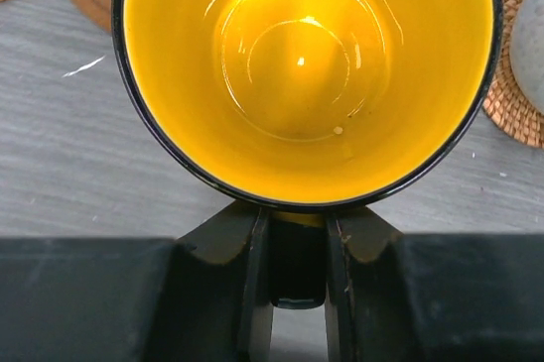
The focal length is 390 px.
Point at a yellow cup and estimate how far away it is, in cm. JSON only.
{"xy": [306, 32], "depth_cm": 12.9}
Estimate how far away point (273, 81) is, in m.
0.130
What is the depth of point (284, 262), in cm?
10.2
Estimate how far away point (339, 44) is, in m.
0.129
